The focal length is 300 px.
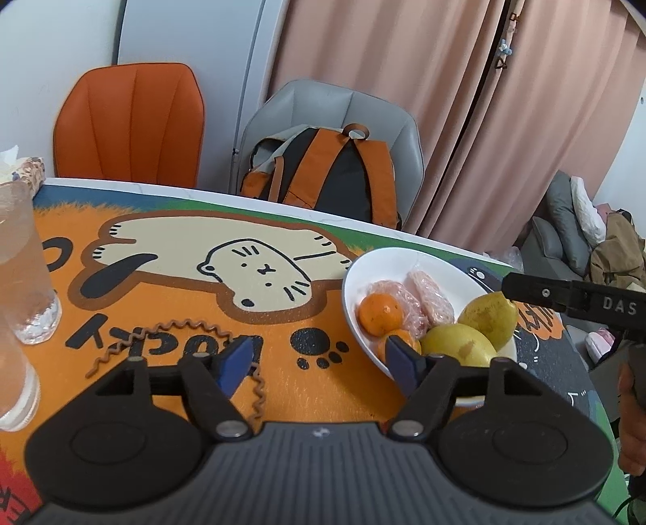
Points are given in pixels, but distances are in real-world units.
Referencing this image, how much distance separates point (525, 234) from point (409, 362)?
224.9 centimetres

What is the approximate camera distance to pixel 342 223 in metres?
0.450

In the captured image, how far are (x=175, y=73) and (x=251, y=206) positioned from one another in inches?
25.89

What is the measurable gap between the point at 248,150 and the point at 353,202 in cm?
29.3

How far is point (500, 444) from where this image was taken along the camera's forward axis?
48 mm

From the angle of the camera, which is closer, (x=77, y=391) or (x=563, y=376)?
(x=77, y=391)

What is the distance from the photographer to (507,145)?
53.13 inches

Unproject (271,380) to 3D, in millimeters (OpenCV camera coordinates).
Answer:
(-40, 91, 230)

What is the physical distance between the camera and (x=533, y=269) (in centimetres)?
161.9

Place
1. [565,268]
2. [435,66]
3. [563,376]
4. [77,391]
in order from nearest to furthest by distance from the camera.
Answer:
[77,391]
[563,376]
[435,66]
[565,268]

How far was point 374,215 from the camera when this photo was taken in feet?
2.164

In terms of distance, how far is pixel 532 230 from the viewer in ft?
5.619

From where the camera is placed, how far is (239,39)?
0.700 meters

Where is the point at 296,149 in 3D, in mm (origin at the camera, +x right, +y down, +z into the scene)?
(-54, -278, 660)

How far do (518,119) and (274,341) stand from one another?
174.6 centimetres

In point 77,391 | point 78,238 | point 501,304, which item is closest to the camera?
point 77,391

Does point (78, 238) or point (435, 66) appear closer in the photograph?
point (78, 238)

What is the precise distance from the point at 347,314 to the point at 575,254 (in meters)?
2.049

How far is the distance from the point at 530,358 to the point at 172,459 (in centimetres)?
43.0

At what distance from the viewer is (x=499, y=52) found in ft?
3.331

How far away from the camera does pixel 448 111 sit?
124.4cm

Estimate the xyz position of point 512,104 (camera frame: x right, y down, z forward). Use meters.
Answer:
(1.032, -0.881, 1.185)

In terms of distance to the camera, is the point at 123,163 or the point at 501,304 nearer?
the point at 501,304
